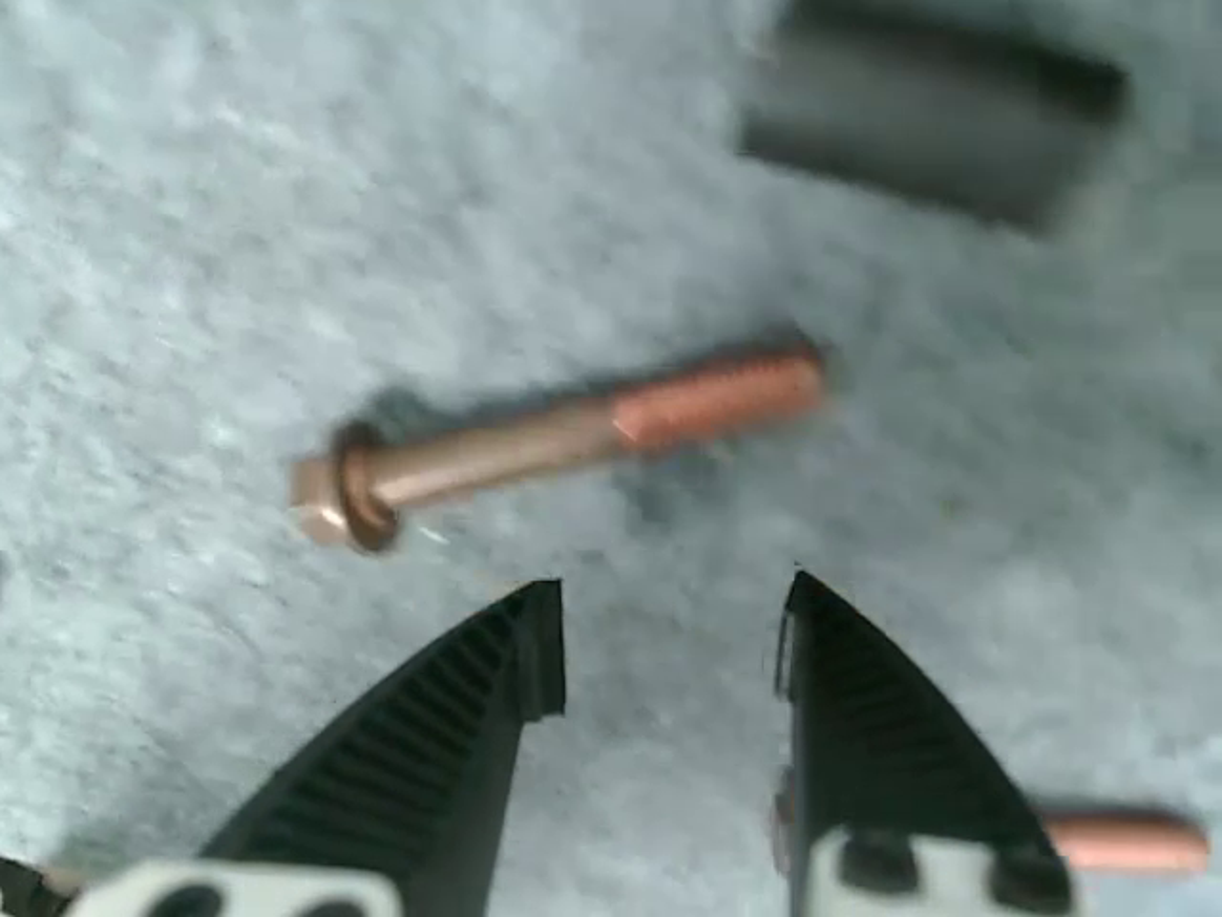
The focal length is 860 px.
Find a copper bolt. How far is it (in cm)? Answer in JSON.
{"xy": [350, 491], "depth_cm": 12.6}
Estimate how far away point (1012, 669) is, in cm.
14.1
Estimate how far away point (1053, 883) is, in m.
0.070
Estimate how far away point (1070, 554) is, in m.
0.127
